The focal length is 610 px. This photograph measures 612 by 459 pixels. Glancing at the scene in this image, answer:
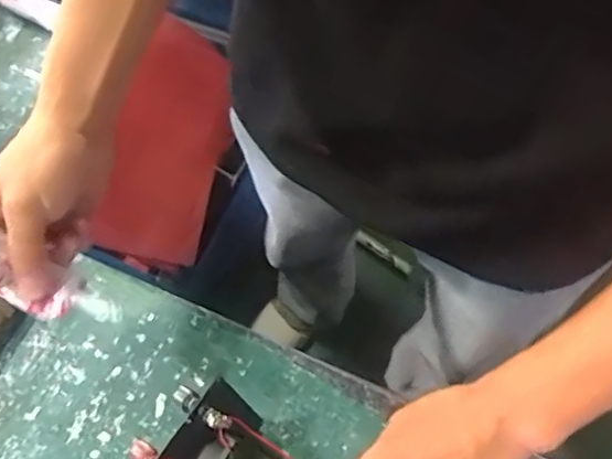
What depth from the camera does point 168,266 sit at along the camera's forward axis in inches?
44.54

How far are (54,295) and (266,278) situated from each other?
2.934ft

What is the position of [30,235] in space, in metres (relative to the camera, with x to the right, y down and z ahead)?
(-0.165, 0.004, 0.357)

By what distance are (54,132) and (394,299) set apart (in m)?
0.947

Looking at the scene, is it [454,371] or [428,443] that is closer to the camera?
[428,443]

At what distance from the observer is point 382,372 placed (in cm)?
123.1

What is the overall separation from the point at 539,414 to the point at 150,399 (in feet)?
1.012

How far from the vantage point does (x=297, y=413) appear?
0.510 meters

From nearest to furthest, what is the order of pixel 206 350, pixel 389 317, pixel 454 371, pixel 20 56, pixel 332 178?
pixel 332 178 → pixel 206 350 → pixel 20 56 → pixel 454 371 → pixel 389 317

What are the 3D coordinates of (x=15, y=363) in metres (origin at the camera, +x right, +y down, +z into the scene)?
(-0.256, 0.118, 0.525)

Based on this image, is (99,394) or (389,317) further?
(389,317)

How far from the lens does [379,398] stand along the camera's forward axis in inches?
20.13

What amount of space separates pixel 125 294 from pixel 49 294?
180mm

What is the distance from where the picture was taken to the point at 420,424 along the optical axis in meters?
0.397

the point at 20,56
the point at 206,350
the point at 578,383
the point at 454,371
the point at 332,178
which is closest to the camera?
the point at 578,383

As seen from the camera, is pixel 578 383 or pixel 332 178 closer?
pixel 578 383

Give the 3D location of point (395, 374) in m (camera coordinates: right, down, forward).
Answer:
(0.163, 0.266, 1.134)

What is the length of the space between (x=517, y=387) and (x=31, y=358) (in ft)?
1.315

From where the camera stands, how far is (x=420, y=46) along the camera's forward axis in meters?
0.356

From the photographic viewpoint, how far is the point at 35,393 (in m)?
0.515

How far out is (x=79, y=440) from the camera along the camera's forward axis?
1.621 ft

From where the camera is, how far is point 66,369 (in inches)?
20.60
